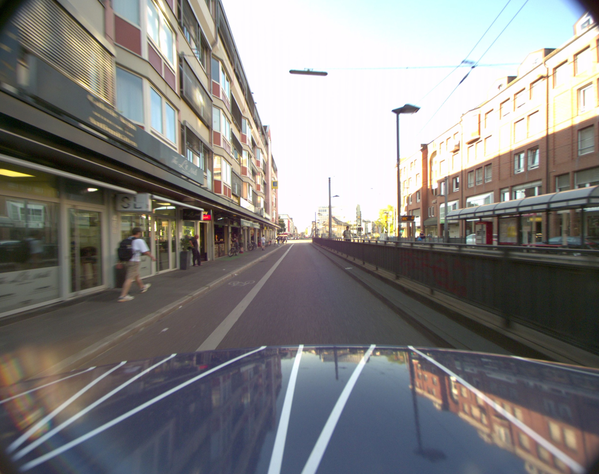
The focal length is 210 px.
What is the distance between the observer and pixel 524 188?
21.1m

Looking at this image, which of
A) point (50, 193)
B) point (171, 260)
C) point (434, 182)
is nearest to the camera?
point (50, 193)

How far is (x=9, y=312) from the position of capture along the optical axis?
397cm

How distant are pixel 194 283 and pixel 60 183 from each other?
432 cm

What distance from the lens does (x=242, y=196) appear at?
62.8ft

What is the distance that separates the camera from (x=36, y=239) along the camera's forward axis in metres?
5.31

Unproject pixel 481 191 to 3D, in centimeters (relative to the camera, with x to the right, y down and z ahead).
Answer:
(2223, -557, 2578)

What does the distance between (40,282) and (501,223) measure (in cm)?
2077

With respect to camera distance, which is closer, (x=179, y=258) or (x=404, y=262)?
(x=404, y=262)

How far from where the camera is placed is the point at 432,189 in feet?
125

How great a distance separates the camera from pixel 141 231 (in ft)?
35.6

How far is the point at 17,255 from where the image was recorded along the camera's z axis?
4.91m

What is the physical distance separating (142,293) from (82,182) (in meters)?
3.09

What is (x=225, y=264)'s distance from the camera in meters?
12.2

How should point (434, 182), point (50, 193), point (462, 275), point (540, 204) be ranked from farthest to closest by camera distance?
point (434, 182) > point (540, 204) > point (50, 193) > point (462, 275)

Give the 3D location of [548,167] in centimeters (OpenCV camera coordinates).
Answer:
(2219, -621, 1884)

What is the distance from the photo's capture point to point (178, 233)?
933 centimetres

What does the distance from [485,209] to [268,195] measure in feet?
85.0

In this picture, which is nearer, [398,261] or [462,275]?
[462,275]

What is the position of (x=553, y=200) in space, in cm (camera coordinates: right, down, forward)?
(1167, -166, 969)

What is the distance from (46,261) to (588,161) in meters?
30.5

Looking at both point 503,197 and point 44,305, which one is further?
point 503,197

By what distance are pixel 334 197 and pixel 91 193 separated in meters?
15.7
